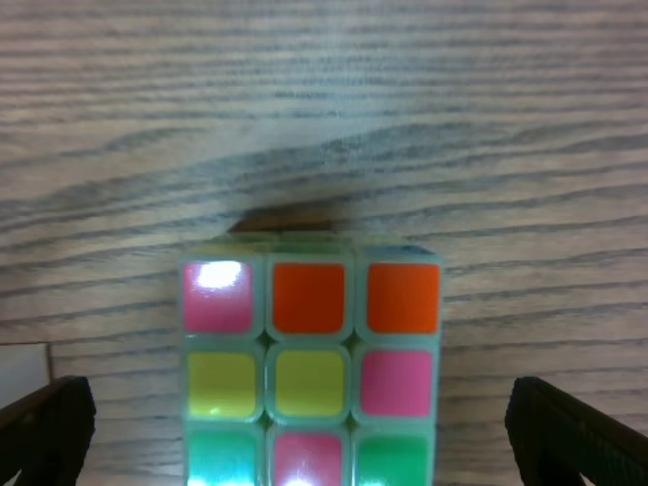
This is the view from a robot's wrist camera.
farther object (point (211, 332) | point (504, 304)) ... point (504, 304)
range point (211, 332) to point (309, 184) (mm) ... 68
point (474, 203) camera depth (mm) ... 146
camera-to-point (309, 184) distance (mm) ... 143
